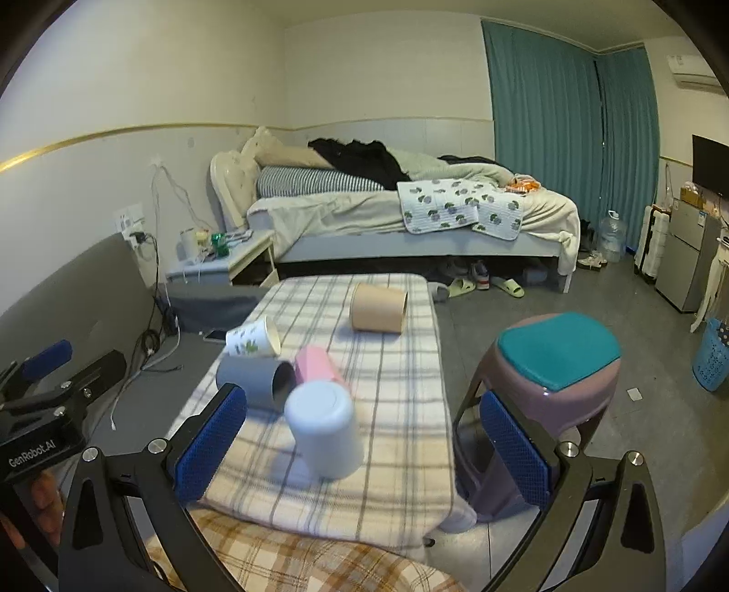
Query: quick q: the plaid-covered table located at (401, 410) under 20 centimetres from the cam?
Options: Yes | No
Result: No
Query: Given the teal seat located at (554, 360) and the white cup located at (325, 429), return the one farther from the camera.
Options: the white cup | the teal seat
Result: the teal seat
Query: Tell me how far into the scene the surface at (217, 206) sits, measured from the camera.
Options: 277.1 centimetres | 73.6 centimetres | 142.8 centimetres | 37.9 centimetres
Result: 142.8 centimetres
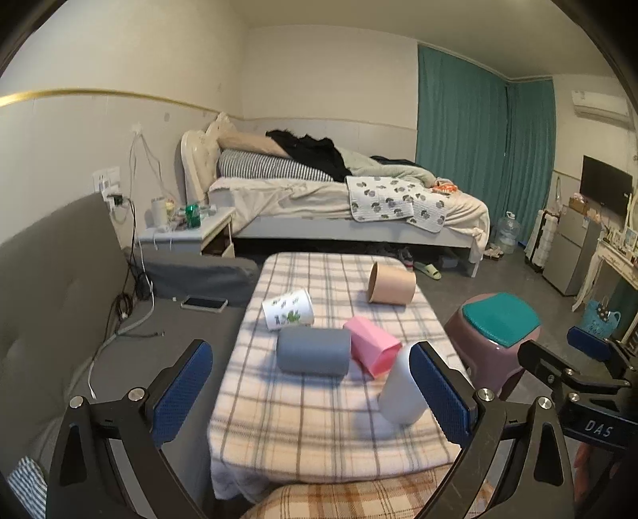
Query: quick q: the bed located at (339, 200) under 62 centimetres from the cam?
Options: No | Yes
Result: No
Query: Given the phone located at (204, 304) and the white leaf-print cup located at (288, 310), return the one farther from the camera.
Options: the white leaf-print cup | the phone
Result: the phone
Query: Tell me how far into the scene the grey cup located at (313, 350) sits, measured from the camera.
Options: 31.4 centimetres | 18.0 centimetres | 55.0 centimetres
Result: 31.4 centimetres
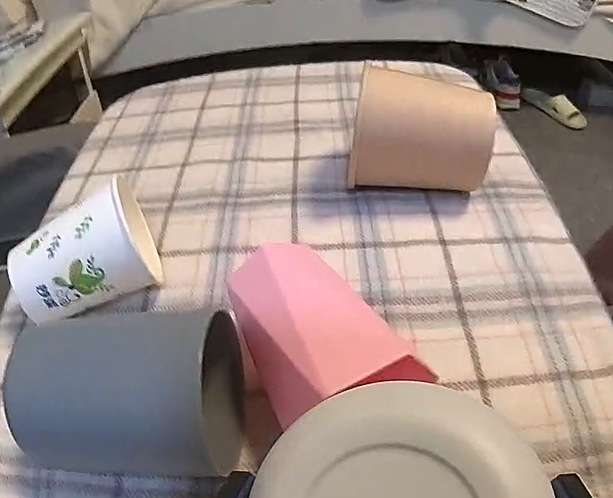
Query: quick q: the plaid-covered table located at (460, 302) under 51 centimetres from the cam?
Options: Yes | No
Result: Yes
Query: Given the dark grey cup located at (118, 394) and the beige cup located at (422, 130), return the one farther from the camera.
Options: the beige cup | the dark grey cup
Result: the beige cup
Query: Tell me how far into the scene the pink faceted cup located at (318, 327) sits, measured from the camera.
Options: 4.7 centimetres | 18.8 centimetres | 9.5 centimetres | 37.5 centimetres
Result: 18.8 centimetres
